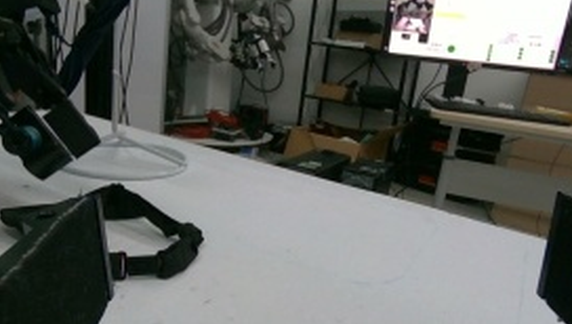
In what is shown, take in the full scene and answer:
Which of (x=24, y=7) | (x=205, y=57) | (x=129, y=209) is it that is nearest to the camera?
(x=24, y=7)

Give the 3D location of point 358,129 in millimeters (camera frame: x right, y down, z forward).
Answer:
(506, -224, 3243)

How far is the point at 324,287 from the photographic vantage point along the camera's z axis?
27.0cm

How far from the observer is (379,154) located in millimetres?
2815

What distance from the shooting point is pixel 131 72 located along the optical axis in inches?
96.21

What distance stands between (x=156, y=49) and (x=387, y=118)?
5.133 ft

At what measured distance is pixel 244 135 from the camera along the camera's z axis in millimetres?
3290

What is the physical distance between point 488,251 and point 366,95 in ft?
9.19

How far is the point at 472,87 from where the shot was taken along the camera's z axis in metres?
2.90

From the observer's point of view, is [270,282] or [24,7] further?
[24,7]

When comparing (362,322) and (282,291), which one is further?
(282,291)

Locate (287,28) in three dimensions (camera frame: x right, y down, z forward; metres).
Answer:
(0.005, -0.980, 3.444)

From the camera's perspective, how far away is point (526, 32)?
5.243ft

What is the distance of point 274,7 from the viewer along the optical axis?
134.80 inches

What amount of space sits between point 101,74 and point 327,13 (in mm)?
2177

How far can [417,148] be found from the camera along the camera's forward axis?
2812mm

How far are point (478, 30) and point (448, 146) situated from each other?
0.42 m

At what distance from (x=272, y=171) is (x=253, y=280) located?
0.816ft

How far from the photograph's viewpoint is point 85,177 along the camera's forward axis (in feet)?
1.35

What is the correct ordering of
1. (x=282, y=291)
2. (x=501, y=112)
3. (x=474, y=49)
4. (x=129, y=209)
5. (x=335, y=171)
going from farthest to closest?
(x=335, y=171), (x=474, y=49), (x=501, y=112), (x=129, y=209), (x=282, y=291)

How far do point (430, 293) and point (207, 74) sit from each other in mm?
3127

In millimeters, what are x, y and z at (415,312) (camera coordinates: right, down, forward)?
(73, 85, 255)

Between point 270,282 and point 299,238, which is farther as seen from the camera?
point 299,238
